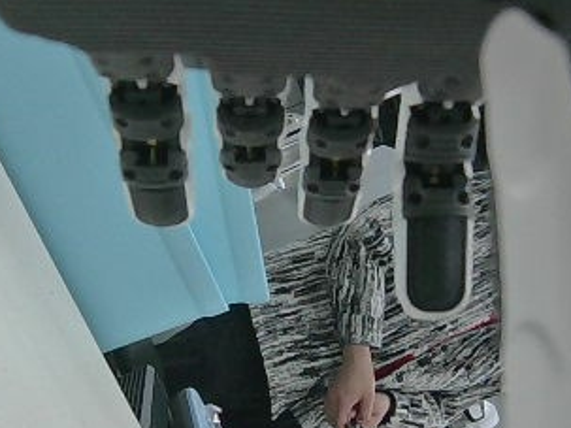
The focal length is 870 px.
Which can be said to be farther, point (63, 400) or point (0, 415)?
point (63, 400)

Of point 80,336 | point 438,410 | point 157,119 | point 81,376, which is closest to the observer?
point 157,119

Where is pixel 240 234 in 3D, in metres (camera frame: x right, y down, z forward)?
(-0.029, 0.014, 0.562)

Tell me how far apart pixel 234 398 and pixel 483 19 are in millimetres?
1554

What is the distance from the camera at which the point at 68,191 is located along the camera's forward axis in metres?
0.537

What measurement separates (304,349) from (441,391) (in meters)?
0.312

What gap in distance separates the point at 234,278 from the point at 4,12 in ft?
1.592

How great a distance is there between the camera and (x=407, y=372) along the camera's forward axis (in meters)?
1.664

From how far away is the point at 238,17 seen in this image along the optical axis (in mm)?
86

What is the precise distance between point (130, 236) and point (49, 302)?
8.7cm

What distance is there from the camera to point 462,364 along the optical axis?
1.714 metres

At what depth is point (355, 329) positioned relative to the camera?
1602mm

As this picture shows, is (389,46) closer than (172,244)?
Yes

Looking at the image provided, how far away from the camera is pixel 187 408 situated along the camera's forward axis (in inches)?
32.41

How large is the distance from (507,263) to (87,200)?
47.9cm

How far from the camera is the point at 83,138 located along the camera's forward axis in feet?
1.747

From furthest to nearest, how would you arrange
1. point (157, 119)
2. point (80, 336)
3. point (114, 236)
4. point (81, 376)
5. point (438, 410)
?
1. point (438, 410)
2. point (114, 236)
3. point (80, 336)
4. point (81, 376)
5. point (157, 119)

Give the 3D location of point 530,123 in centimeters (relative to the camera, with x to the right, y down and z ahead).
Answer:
(2.1, -0.8, 7.9)

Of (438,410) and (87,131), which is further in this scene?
(438,410)

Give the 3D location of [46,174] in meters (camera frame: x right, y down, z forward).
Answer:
(-0.147, -0.024, 0.533)

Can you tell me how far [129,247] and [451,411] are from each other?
1347 millimetres

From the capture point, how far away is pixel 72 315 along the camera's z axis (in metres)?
0.517

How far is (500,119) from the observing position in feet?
0.269
